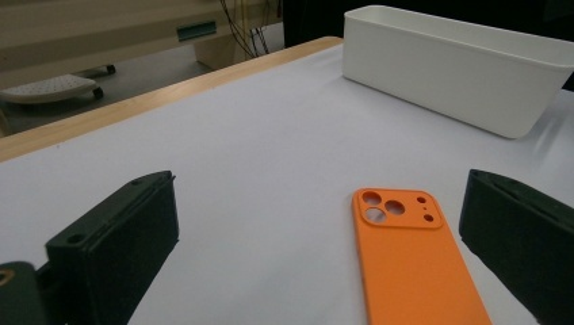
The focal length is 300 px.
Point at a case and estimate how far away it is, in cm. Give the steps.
Location: (413, 255)
Endpoints: (360, 266), (460, 251)
Span in pixels = √((460 − 360)² + (266 − 251)²) = 101 px
Actual span ≈ 7.8 cm
Distance from the camera = focal length × actual span ÷ span in pixels = 300 × 7.8 ÷ 101 = 23.2 cm
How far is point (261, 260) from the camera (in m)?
0.224
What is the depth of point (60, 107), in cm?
155.7
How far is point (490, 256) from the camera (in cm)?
7.8
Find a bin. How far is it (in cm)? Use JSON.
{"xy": [454, 64], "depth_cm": 34.6}
